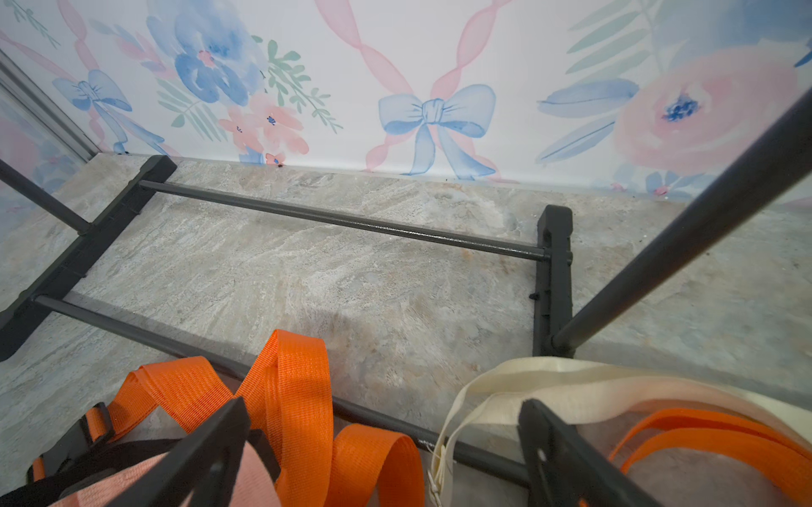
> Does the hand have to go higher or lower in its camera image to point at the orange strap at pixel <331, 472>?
Down
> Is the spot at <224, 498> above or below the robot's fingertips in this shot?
Below
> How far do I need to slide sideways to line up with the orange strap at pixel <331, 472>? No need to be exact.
Left 4 cm
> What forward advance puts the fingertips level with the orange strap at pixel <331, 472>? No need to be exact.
4 cm
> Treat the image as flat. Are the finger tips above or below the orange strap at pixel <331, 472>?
Above
